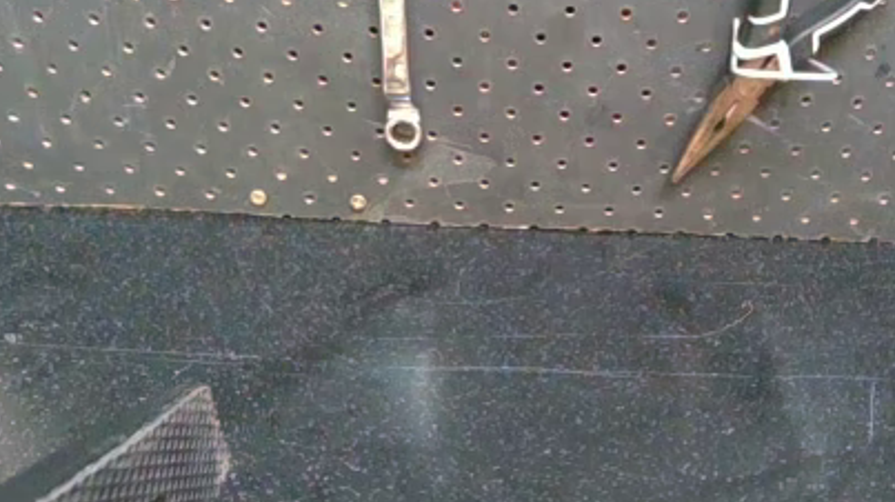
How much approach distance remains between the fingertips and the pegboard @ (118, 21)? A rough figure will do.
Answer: 25 cm.
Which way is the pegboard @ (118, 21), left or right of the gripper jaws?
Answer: Left.
